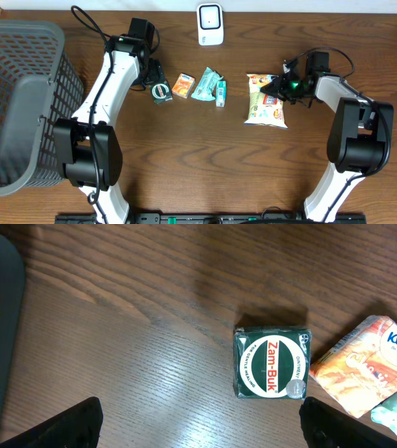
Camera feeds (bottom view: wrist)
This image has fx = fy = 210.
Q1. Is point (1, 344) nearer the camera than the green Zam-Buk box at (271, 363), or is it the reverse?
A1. green Zam-Buk box at (271, 363)

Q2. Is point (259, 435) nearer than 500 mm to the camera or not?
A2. Yes.

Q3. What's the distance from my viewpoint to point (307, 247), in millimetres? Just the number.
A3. 178

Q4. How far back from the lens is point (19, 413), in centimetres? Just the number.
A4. 24.7

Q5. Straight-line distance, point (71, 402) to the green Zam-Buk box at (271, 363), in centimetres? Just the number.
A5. 22.4

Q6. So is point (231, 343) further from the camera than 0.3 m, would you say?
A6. No.

